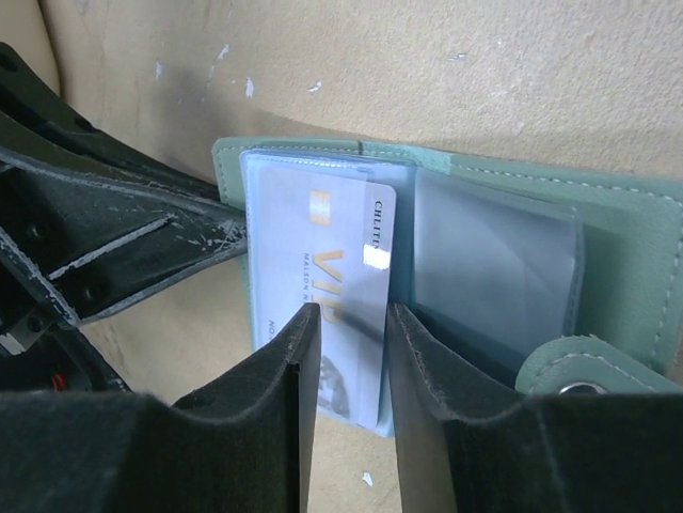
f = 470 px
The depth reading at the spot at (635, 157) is 10.2 centimeters.
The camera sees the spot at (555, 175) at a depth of 11.0 centimeters.
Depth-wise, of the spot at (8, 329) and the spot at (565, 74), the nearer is the spot at (565, 74).
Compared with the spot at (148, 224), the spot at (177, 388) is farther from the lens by 11.4 centimeters.
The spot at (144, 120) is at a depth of 24.5 centimeters.
